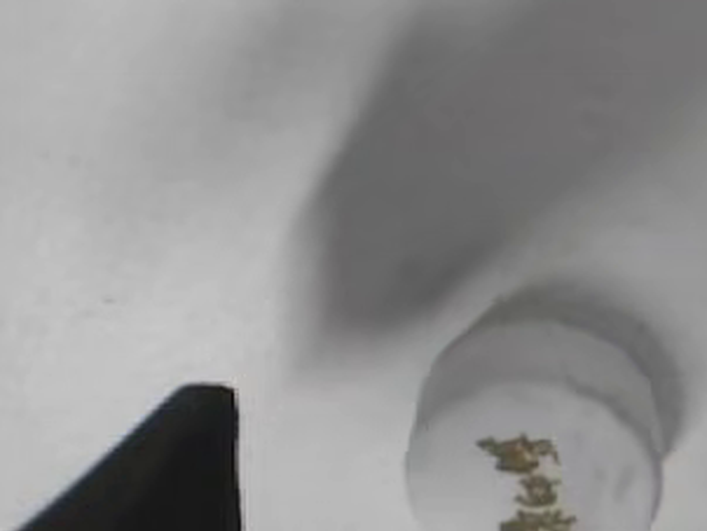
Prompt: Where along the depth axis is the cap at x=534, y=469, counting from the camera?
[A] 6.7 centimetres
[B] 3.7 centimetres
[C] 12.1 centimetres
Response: [C]

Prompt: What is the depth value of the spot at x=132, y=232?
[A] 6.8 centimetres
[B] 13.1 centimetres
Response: [B]

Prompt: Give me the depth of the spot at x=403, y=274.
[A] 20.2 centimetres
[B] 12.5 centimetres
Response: [B]

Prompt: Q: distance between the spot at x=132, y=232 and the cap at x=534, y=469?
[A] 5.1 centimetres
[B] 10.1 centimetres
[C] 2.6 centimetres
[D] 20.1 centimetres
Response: [A]

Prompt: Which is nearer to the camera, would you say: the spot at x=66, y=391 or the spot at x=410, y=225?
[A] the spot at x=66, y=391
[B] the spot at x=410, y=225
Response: [B]

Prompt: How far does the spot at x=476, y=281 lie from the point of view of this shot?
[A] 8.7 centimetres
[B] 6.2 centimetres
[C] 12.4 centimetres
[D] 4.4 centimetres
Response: [C]

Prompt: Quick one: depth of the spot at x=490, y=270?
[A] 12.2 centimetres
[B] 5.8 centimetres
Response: [A]

